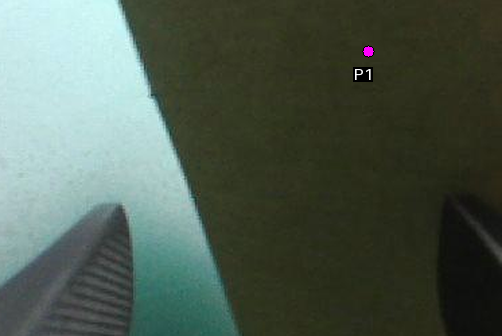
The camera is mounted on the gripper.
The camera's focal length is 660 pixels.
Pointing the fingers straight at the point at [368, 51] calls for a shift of 0.014 m right and 0.033 m up.
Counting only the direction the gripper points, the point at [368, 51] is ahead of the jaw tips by 0.012 m.
